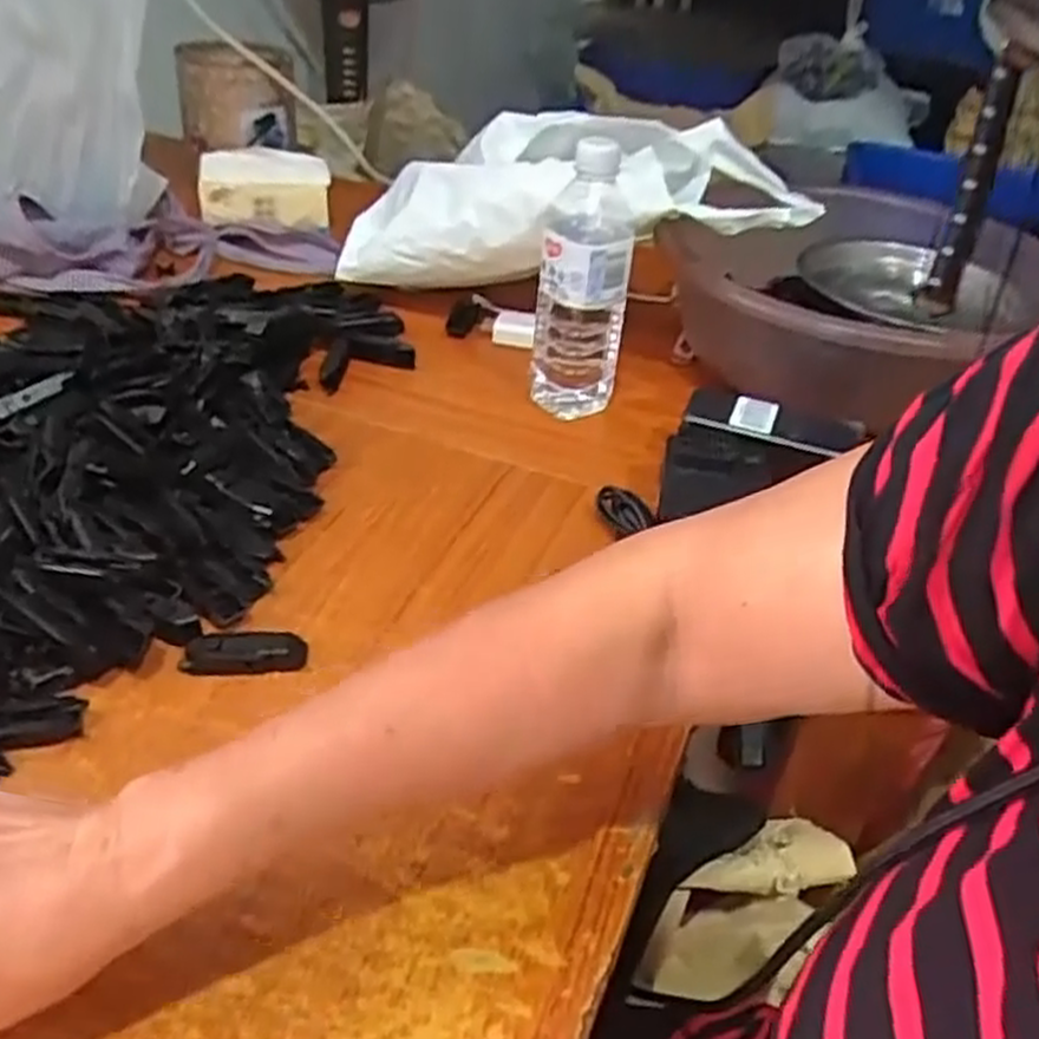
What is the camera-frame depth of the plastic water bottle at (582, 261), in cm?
72.6
